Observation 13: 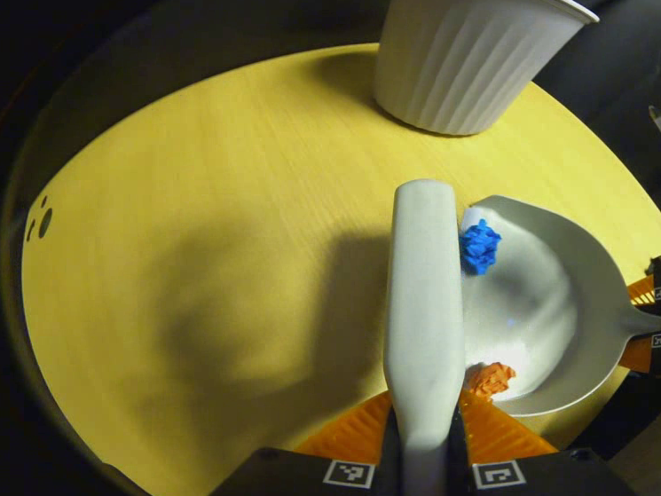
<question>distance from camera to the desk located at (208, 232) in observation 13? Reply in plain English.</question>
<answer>Along the camera's viewing axis, the desk located at (208, 232) in observation 13 is 24.0 centimetres out.</answer>
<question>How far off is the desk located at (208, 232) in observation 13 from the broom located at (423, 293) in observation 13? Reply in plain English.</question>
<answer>The direct distance between the broom located at (423, 293) in observation 13 and the desk located at (208, 232) in observation 13 works out to 20.5 centimetres.</answer>
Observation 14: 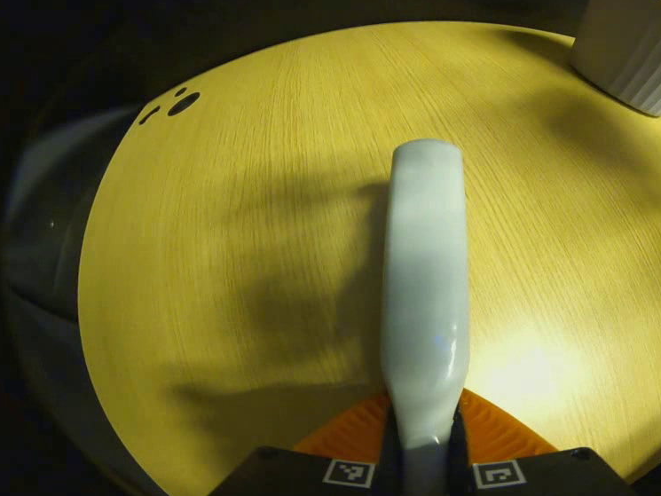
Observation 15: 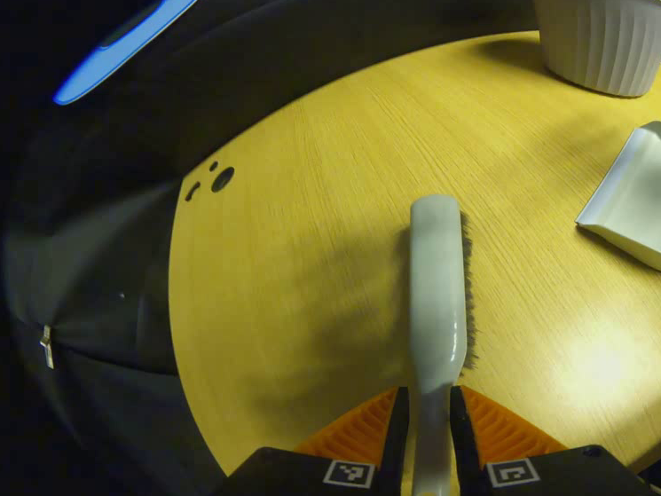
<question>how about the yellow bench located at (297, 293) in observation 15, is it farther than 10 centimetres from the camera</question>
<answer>yes</answer>
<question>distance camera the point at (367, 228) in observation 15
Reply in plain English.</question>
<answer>The point at (367, 228) in observation 15 is at a depth of 27.3 centimetres.</answer>
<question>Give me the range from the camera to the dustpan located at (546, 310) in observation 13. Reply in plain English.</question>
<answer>The distance from the camera to the dustpan located at (546, 310) in observation 13 comes out to 17.8 centimetres.</answer>
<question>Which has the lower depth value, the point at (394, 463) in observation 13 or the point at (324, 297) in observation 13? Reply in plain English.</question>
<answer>The nearer to the camera, of the point at (394, 463) in observation 13 and the point at (324, 297) in observation 13, is the point at (394, 463) in observation 13.</answer>
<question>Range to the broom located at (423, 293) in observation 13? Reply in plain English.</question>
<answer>Along the camera's viewing axis, the broom located at (423, 293) in observation 13 is 10.1 centimetres out.</answer>
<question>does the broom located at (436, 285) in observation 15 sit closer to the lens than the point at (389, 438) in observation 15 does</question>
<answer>no</answer>
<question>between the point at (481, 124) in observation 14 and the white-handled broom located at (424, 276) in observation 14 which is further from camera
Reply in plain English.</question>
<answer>Between the point at (481, 124) in observation 14 and the white-handled broom located at (424, 276) in observation 14, the object deeper in the scene is the point at (481, 124) in observation 14.</answer>
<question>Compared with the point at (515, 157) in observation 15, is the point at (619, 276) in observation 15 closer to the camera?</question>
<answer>yes</answer>
